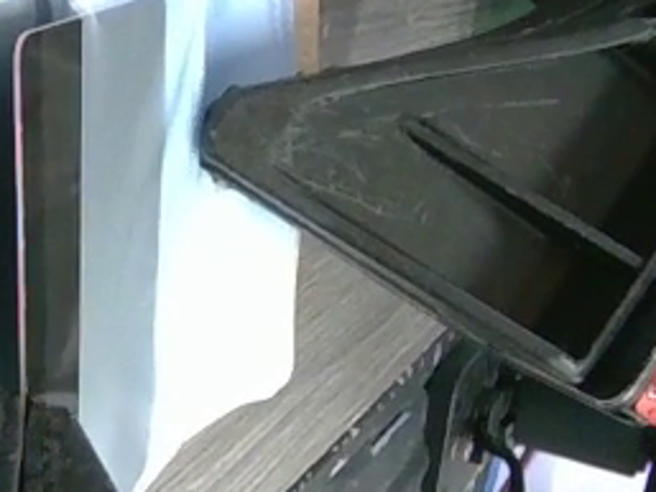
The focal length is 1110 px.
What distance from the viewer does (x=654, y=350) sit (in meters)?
0.208

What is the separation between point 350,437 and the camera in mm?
356

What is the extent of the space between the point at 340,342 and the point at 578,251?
122mm

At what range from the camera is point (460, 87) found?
0.207 metres

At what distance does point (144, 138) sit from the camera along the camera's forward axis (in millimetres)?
178

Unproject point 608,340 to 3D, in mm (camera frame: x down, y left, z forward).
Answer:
(17, -47, 211)

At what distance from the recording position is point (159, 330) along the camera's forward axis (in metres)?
0.197

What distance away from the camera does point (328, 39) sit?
26.8 centimetres

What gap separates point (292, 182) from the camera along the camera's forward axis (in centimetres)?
20.0

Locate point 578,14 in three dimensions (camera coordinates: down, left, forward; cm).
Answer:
(-4.4, -4.5, 23.2)

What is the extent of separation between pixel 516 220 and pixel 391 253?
0.024 metres

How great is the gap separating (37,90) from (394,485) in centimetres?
30.5

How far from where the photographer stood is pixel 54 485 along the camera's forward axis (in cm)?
10.5

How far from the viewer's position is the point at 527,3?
413mm

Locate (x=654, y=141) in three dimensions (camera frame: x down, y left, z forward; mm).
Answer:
(-18, -56, 220)

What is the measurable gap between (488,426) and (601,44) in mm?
293
